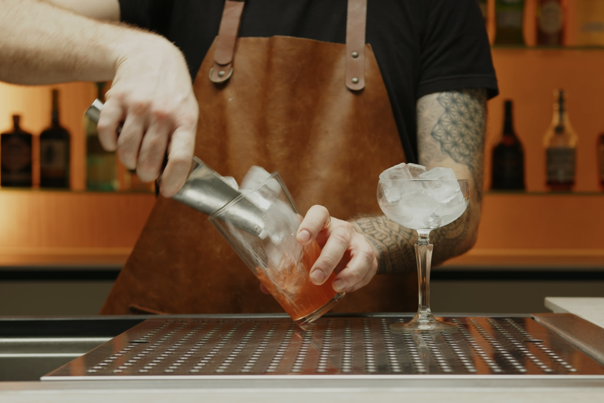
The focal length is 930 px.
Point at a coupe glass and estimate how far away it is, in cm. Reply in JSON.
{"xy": [423, 219], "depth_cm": 100.2}
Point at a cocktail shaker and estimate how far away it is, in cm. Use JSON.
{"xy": [209, 191], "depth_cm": 94.7}
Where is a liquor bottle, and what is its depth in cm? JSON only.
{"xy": [98, 158], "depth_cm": 217.8}
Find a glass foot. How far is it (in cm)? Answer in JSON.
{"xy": [424, 324], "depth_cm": 97.8}
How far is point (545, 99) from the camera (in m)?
2.184
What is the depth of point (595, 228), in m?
2.181
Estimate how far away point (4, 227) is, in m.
2.186
